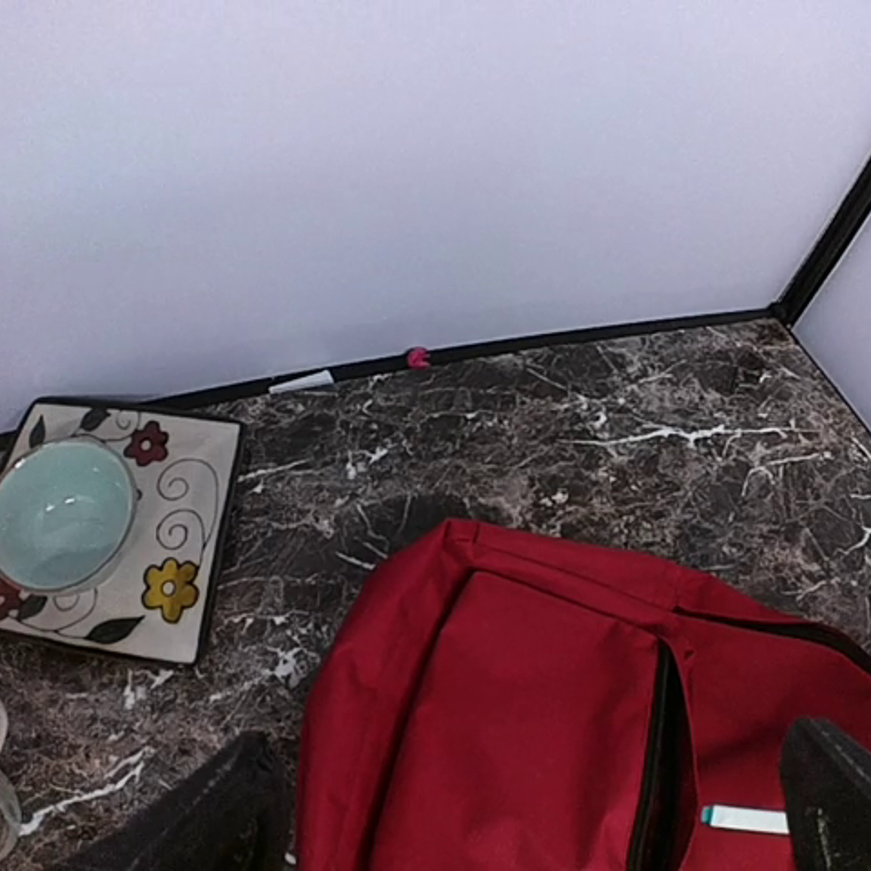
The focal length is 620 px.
Is the gripper going to be short of the floral square plate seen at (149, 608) even after moving 500 millimetres in the direction it points? (Y/N)
=> N
Horizontal alignment with the teal bowl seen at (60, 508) requires moving which way, left or right?
=> left
How much reach is still needed along the approach axis to get level with the teal bowl in mm?
=> 242
Along the approach direction, how far is the bag seen at (532, 703) past the fingertips in mm?
=> 211
Operator check: the floral square plate left or right of TCP?
=> left
